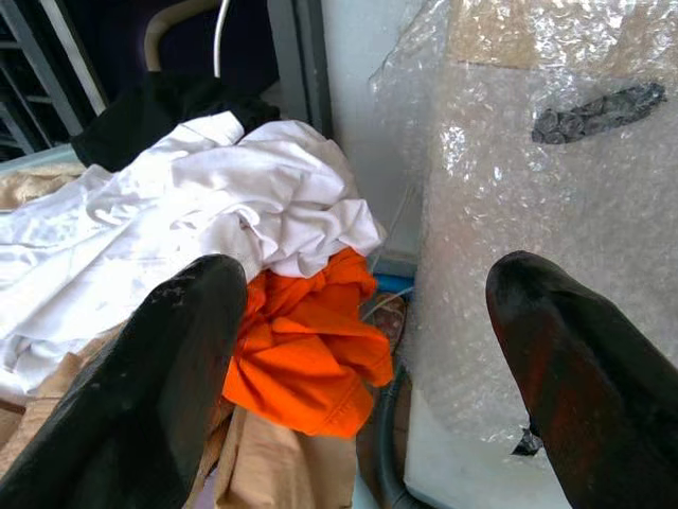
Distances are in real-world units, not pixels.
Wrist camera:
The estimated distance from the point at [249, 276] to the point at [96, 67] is 46in.
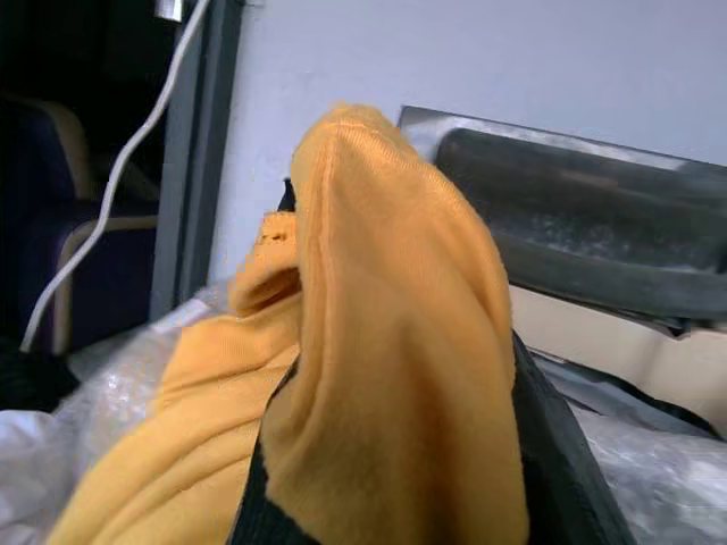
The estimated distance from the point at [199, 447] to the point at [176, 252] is 30in.
